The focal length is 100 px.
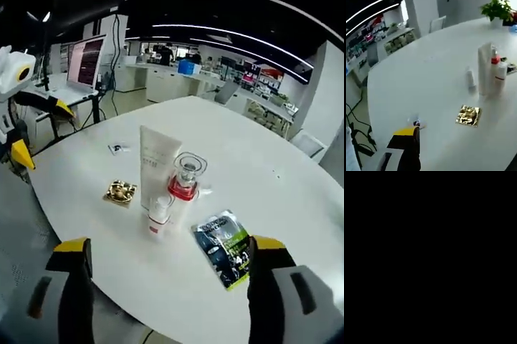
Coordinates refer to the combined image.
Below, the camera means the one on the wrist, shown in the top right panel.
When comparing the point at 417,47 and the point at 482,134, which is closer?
the point at 482,134

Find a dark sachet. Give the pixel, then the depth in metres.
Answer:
(512,67), 0.338 metres

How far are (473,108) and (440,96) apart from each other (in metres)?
0.132

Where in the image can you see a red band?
(495, 58)

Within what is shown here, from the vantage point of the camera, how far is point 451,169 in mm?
192

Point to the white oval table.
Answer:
[429,75]

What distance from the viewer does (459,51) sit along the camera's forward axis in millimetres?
572

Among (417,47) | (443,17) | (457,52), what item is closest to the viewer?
(457,52)

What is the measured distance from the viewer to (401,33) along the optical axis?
82.47 inches

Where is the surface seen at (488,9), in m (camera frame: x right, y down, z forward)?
(0.497, -0.794, 0.731)

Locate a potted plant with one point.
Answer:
(497, 10)

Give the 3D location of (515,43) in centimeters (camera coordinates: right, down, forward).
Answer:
(54.0, -29.7, 47.7)

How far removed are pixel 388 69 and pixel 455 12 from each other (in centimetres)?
280.7

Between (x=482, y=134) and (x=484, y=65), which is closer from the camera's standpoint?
(x=484, y=65)

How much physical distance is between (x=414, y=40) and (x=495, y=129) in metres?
2.778

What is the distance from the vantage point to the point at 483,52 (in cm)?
18.7

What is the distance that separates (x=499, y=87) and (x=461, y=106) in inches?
5.19

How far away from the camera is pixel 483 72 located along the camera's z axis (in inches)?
8.48

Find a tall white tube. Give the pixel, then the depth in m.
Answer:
(485, 68), 0.209 m

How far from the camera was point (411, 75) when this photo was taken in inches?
21.42

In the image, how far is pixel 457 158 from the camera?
0.208 m

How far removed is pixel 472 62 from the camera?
0.459m
